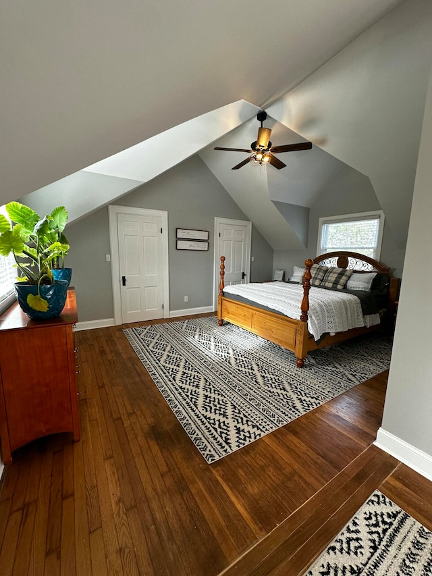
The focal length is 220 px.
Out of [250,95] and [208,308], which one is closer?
[250,95]

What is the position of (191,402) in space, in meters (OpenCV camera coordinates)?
(-0.22, 1.00, 1.95)

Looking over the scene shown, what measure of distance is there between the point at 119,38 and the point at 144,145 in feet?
8.08

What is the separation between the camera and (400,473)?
4.41 ft

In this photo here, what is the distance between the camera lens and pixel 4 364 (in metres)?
1.28

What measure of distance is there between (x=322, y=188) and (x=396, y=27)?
3.10 metres

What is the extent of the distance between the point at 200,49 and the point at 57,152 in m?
0.93

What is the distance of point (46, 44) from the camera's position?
0.73 meters

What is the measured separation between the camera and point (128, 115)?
4.28 ft

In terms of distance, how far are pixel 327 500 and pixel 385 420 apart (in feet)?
2.24

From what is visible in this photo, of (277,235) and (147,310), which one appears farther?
(277,235)

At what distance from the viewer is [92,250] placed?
11.8 ft

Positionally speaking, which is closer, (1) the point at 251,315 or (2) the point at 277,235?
(1) the point at 251,315

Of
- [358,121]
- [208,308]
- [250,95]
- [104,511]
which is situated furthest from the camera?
[208,308]

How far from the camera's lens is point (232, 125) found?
3.02m

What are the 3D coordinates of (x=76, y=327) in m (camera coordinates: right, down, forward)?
(-2.28, 0.65, 3.65)

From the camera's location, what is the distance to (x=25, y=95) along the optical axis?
832 mm

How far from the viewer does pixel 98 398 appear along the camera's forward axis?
78.3 inches

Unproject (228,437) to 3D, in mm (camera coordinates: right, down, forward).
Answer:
(89, 1066, 1584)

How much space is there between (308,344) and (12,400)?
2599mm

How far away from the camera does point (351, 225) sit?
4.32 metres

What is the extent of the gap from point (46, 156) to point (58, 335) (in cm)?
102

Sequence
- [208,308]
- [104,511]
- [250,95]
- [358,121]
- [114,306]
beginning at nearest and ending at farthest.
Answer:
[104,511], [250,95], [358,121], [114,306], [208,308]
